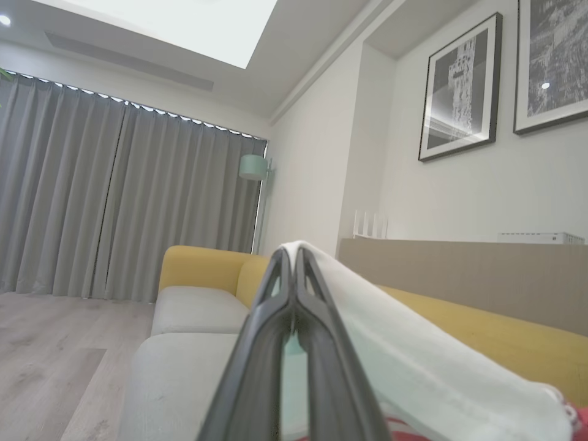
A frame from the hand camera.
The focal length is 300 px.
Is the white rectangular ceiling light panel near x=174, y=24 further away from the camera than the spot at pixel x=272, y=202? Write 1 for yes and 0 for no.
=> 0
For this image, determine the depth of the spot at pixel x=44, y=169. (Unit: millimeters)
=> 2745 millimeters
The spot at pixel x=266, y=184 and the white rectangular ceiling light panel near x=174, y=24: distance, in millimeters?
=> 1660 millimeters
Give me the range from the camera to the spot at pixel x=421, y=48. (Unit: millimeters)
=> 1817 millimeters
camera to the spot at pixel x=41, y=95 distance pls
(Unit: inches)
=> 109.5 inches
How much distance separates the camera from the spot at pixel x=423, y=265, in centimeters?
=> 117.7 centimeters
